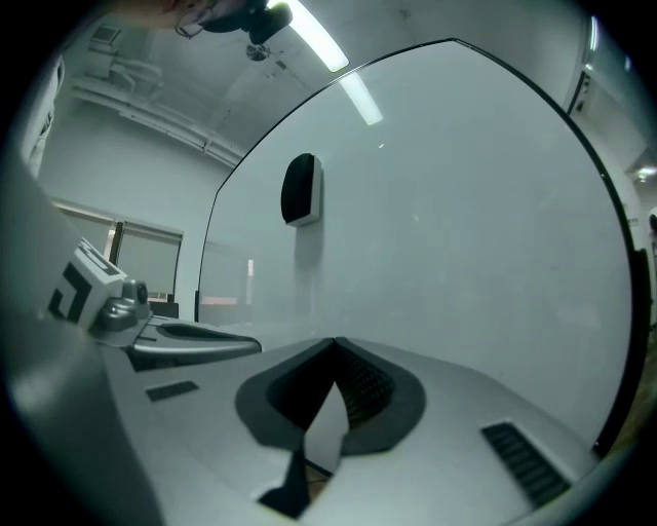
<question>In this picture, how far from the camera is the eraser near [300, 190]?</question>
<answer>19.0 centimeters.</answer>
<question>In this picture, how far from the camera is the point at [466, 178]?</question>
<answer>11.3 centimeters.</answer>
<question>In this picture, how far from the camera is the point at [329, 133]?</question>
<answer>23.8 centimeters.</answer>
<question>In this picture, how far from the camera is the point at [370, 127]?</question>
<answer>18.8 centimeters.</answer>
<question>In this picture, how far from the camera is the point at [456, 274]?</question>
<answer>11.2 centimeters.</answer>
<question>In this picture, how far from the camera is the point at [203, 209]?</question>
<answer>143.3 centimeters.</answer>
